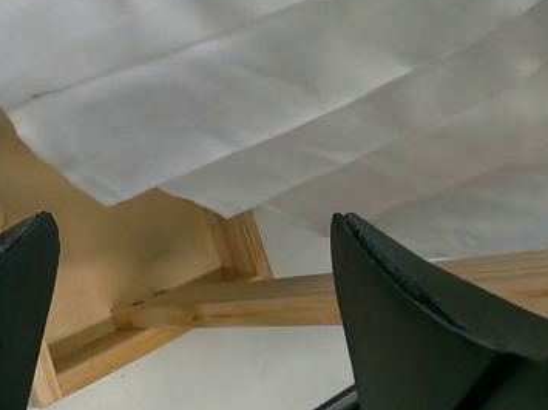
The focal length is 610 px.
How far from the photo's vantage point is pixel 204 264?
22.13 inches

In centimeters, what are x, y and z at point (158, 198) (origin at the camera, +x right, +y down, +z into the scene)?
(-10.3, -0.6, 53.4)

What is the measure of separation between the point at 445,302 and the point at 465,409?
21 millimetres

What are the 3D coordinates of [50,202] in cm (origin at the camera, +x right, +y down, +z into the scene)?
(-17.5, -0.2, 46.3)

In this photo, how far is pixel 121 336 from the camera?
0.480 metres

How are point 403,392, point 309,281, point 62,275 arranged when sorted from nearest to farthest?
point 403,392 → point 309,281 → point 62,275

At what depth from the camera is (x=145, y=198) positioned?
526 millimetres

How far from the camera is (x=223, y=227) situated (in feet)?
1.874

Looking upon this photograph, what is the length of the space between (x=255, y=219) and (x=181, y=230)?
7.2cm

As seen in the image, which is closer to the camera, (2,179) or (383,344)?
(383,344)

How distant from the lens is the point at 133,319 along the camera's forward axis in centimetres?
48.7

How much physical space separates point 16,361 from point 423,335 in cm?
7.8

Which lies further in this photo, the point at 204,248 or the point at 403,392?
the point at 204,248

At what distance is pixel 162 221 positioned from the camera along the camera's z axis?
536 mm

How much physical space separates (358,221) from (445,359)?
0.059m

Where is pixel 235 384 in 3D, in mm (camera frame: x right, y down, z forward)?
(-36, 164, 569)

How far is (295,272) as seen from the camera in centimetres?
64.8

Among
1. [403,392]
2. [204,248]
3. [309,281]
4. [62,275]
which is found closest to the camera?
[403,392]

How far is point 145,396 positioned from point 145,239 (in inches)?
5.06

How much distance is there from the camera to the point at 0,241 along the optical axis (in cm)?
11.7

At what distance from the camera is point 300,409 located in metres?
0.625
